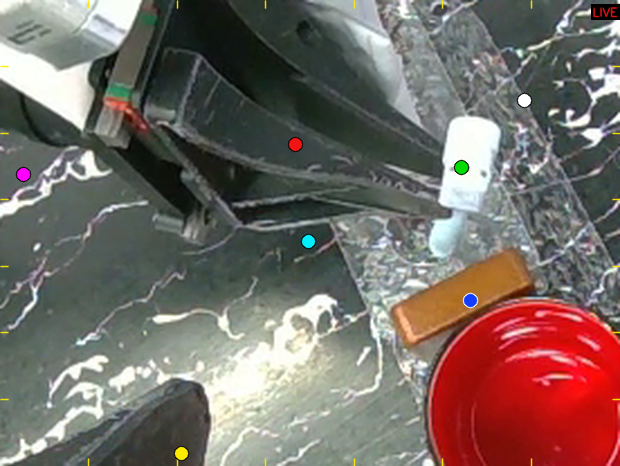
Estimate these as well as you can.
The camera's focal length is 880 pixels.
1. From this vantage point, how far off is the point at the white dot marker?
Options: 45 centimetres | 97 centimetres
45 centimetres
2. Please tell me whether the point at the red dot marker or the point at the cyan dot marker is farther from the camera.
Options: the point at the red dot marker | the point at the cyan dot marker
the point at the cyan dot marker
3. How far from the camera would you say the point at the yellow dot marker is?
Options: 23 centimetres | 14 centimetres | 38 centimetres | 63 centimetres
14 centimetres
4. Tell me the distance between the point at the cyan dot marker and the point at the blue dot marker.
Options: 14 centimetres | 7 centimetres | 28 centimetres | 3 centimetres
14 centimetres
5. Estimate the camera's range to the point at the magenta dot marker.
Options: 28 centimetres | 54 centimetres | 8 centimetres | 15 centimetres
54 centimetres
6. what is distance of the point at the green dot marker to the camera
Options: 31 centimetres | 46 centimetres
31 centimetres
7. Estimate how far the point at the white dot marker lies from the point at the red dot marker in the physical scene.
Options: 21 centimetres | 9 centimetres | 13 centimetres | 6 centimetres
21 centimetres
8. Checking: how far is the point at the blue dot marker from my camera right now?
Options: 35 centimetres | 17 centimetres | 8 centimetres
35 centimetres
